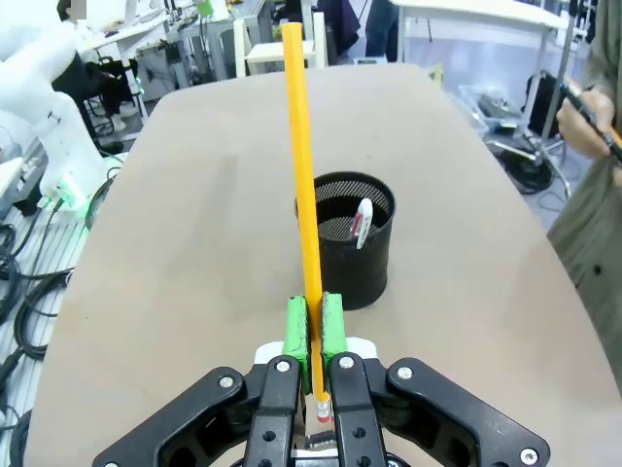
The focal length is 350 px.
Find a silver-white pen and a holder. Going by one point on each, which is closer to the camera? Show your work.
Silver-white pen: pixel (362, 222), depth ≈ 22.2 cm
Holder: pixel (346, 253), depth ≈ 26.1 cm
Depths: 22.2 < 26.1
Closer: silver-white pen
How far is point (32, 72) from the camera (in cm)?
45.1
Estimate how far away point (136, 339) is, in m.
0.31
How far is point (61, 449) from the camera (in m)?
0.23
